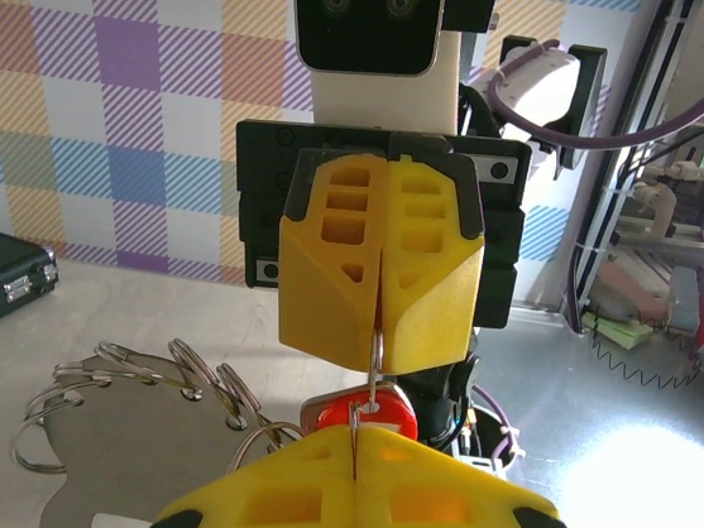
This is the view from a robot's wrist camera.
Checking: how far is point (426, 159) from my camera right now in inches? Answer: It's 5.7 inches away.
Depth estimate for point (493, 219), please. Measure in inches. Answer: I'd say 6.8 inches.
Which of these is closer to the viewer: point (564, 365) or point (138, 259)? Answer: It's point (564, 365).
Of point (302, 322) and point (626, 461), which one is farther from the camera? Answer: Point (626, 461), by depth.
